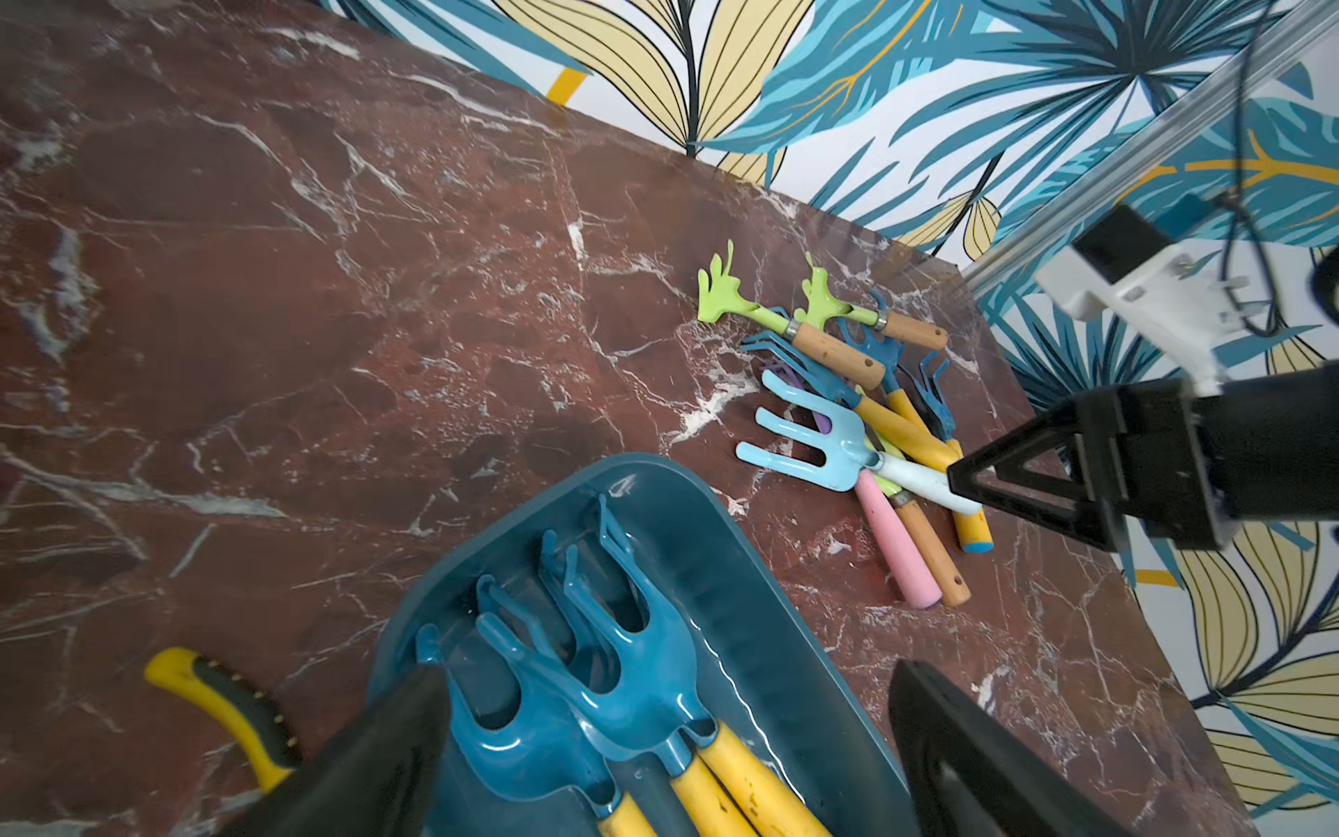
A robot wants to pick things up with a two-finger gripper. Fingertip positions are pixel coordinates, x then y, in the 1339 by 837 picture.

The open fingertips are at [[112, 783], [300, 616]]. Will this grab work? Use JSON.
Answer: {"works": true}

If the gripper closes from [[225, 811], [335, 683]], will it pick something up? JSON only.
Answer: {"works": false, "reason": "blocked"}

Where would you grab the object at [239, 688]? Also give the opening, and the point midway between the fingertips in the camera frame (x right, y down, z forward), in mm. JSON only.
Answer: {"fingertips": [[180, 768], [288, 650]], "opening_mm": 40, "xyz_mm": [-160, 100, 174]}

